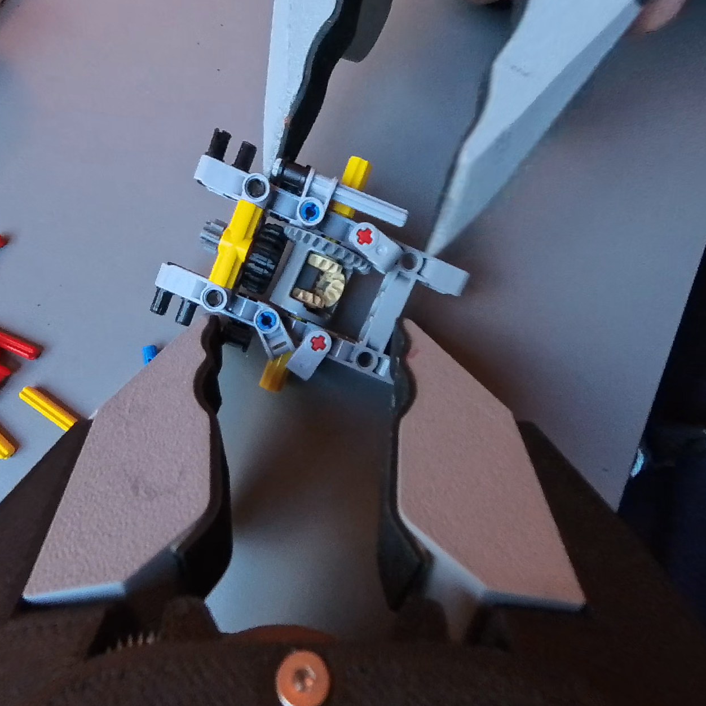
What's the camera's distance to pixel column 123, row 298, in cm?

14.9 cm.

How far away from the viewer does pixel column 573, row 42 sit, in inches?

4.2 in.

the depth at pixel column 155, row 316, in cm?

14.9 cm.

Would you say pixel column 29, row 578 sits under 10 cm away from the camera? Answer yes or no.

Yes.

